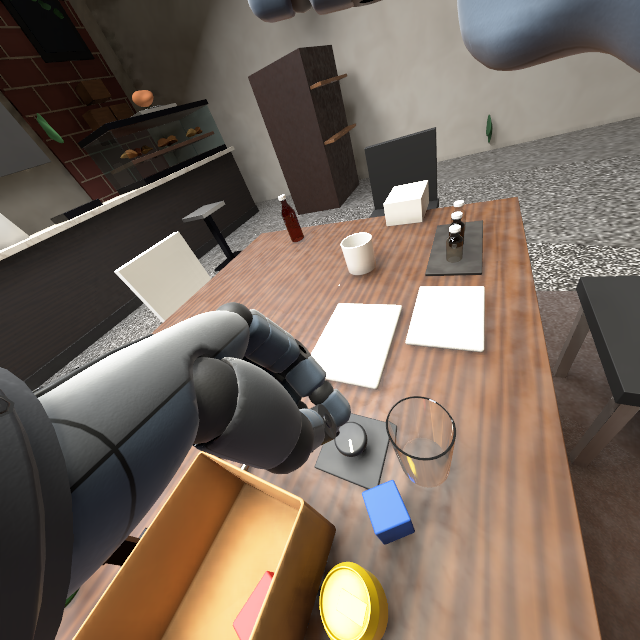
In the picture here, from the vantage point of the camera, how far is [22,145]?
9.262ft

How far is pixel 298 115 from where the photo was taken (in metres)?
2.96

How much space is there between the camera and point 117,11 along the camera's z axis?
3.98m

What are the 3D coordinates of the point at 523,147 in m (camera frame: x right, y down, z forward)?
(2.452, -2.078, 3.085)

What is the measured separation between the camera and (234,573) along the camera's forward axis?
1.047 ft

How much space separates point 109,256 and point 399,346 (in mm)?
3534

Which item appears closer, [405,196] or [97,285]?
[405,196]

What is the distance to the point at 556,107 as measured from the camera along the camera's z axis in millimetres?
2898

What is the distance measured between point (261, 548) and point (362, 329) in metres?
0.39

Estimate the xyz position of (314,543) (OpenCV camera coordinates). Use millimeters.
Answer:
(-6, 236, 271)

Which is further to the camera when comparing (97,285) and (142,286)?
(97,285)

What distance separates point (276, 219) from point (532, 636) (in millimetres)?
4364

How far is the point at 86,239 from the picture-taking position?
268.8 centimetres

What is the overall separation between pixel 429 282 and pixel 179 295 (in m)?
1.40

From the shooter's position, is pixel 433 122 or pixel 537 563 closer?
pixel 537 563

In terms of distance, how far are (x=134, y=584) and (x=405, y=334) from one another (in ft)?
1.67

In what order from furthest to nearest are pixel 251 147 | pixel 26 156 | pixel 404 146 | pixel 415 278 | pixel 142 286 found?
pixel 251 147 → pixel 26 156 → pixel 404 146 → pixel 142 286 → pixel 415 278

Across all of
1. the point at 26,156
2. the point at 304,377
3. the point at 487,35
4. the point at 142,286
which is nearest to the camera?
the point at 487,35

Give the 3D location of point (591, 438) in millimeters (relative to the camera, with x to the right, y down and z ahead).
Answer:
(791, 345, 746)

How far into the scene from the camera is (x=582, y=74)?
8.775 ft

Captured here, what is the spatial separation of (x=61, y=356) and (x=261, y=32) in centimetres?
470.8

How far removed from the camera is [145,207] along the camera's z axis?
124.09 inches

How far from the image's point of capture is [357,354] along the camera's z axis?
50.5cm
